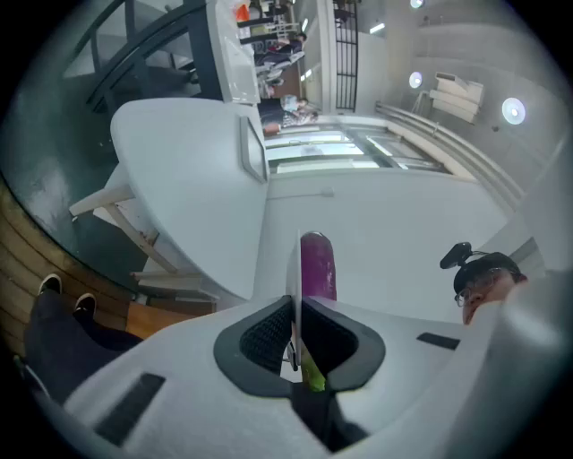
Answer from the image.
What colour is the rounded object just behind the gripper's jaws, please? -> It is purple.
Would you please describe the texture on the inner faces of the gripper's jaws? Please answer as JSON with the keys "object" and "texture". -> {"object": "gripper jaws", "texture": "a fine, textured grid-like pattern"}
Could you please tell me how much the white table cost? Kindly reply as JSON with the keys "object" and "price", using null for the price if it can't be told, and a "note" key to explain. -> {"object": "white table", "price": null, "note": "The photo doesn't show what the table cost, so I can't tell."}
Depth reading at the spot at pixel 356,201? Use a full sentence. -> Measured from the camera, the spot at pixel 356,201 is 106.6 centimetres away.
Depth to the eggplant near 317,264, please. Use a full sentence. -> From where the picture was taken, the eggplant near 317,264 is about 11.9 centimetres away.
